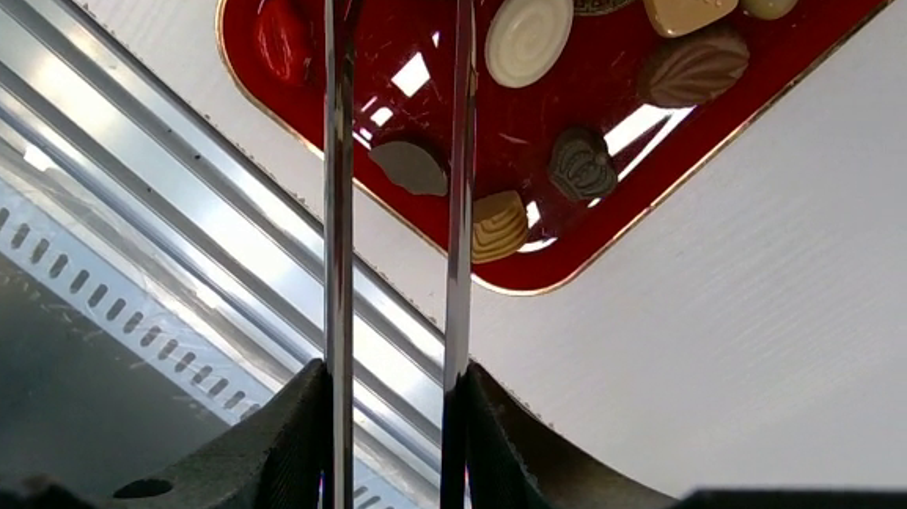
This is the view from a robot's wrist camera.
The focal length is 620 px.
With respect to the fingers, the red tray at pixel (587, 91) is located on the right.
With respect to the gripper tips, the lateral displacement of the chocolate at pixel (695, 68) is 0.098 meters to the right.
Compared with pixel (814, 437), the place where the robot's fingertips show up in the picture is higher.
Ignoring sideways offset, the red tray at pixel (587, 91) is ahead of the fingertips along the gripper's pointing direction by 0.120 meters.
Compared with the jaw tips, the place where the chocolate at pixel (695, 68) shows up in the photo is higher.
